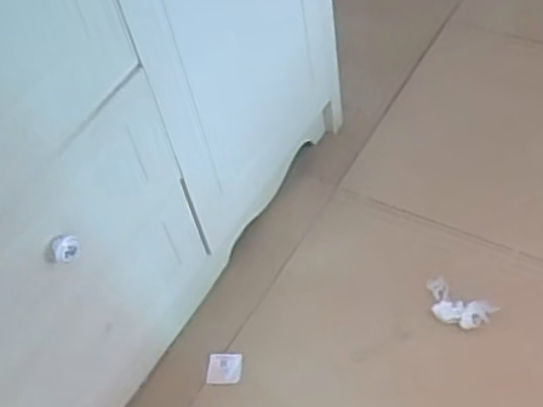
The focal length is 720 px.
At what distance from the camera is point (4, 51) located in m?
0.827

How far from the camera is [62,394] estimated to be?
1057 mm

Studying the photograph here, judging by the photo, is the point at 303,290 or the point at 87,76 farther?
the point at 303,290

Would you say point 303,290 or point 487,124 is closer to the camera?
point 303,290

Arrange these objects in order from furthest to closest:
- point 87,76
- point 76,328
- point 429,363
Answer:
point 429,363
point 76,328
point 87,76

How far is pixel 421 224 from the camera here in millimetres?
1380

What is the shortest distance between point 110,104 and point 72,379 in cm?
41.5

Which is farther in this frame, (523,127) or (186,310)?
(523,127)

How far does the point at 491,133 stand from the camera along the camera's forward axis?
1.589 m

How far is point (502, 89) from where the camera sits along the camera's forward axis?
1597 millimetres

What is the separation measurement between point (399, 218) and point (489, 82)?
43.4cm

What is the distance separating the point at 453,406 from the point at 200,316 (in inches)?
18.58

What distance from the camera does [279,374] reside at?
1.237m

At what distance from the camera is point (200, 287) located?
1.274m

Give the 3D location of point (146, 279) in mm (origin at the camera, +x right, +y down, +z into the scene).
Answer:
(-196, 118, 1136)

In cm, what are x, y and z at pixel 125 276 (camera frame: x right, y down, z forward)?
(-22.0, 11.1, 109.8)

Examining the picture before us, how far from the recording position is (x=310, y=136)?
5.024 ft

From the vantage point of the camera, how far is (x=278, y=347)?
1268 mm

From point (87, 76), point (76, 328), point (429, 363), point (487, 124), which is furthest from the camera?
point (487, 124)

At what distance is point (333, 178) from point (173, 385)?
1.685 feet

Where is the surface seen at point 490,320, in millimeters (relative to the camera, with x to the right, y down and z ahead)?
(384, 205, 1251)

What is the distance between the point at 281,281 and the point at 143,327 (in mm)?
283

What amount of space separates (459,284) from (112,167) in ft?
2.189
